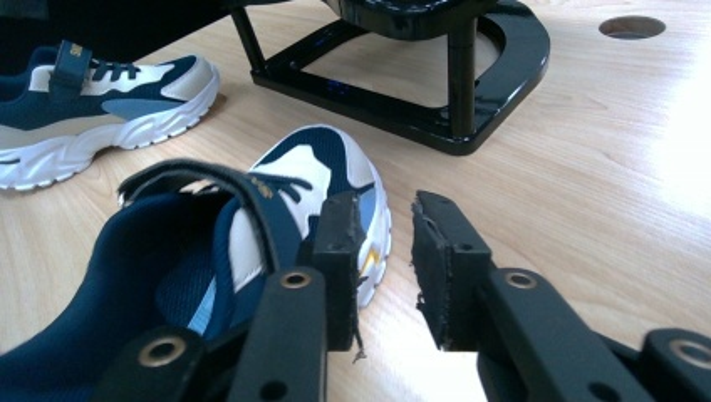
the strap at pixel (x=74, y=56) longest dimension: 2.0 in
